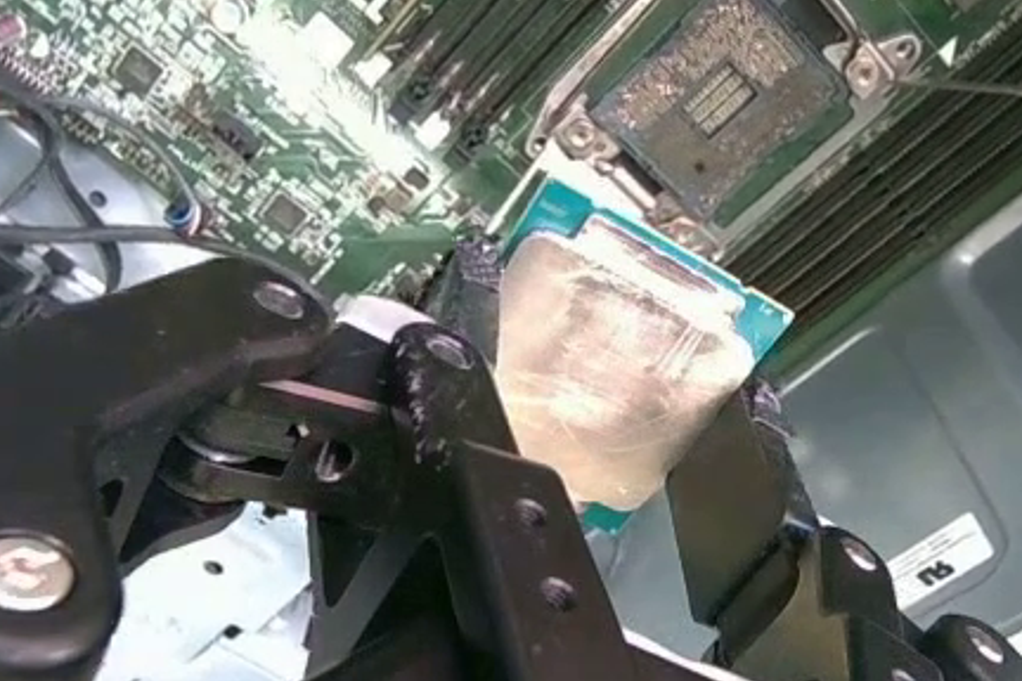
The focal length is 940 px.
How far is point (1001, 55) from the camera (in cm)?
26.8
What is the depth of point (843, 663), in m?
0.095
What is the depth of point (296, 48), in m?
0.273
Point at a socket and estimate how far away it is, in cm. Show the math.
Position in the image: (718, 88)
Edges: (654, 177), (824, 10)
Size in the image = sqrt((824 - 654)**2 + (177 - 10)**2) = 238 px
Real size ~ 6.6 cm
Depth = focal length * real size / size in the image = 940 * 6.6 / 238 = 26.1 cm
